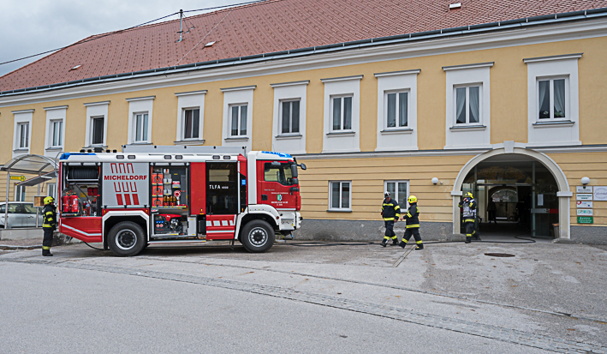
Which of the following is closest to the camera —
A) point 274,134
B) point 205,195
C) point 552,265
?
point 552,265

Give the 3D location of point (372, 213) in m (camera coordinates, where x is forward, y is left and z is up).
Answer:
(16.39, -2.50, -1.30)

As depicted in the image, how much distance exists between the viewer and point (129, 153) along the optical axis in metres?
12.4

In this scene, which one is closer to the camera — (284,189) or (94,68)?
(284,189)

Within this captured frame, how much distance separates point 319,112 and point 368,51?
2.89 metres

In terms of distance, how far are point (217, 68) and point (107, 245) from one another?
31.7 ft

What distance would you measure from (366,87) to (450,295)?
10.9m

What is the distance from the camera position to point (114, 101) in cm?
2147

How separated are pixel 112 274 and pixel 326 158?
9789 millimetres

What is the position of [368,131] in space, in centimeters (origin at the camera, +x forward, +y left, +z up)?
(1670, -239, 167)

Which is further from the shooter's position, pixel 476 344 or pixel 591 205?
pixel 591 205

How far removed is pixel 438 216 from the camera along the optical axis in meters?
15.5

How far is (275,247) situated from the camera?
14.5 m

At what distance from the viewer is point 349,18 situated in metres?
19.2

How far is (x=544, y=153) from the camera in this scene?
569 inches

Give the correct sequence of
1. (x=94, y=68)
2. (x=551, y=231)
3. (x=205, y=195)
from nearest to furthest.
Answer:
(x=205, y=195)
(x=551, y=231)
(x=94, y=68)

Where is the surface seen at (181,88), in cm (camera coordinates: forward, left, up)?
(2005, 536, 389)

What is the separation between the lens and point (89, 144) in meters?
21.9

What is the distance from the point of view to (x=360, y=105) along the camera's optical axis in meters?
16.9

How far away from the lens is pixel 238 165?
1258cm

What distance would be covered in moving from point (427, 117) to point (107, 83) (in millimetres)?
14769

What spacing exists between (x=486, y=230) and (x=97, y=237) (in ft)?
52.6
